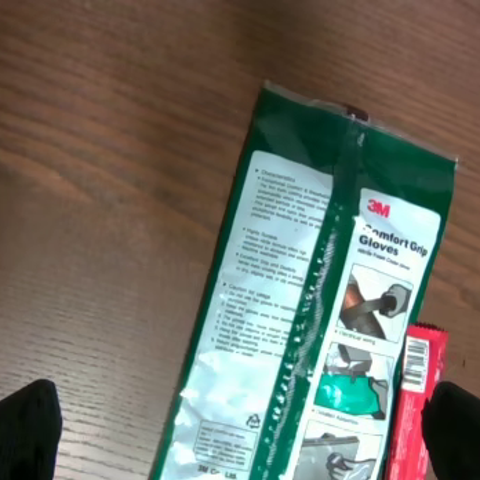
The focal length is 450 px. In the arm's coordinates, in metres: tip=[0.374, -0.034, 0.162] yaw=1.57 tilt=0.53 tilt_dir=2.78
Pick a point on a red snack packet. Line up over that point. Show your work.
Red snack packet: at (426, 338)
Spot straight below the gripper: (179, 314)
Gap right in the picture ≈ 0.157 m
Gap up in the picture ≈ -0.017 m
Picture right, in the arm's axes = (cos(yaw), sin(yaw)) = (cos(1.57), sin(1.57)) = (0.001, 1.000)
Picture up, in the arm's axes = (-sin(yaw), cos(yaw)) = (-1.000, 0.001)
Move = gap right × picture right + gap up × picture up = 0.157 × (0.001, 1.000) + (-0.017) × (-1.000, 0.001) = (0.017, 0.157) m
New position = tip + move = (0.374, -0.034) + (0.017, 0.157) = (0.391, 0.123) m
Distance to move = √(0.017² + 0.157²) = 0.158 m
Lined up to begin with (within 0.02 m)? 0.158 ≥ 0.02, so no
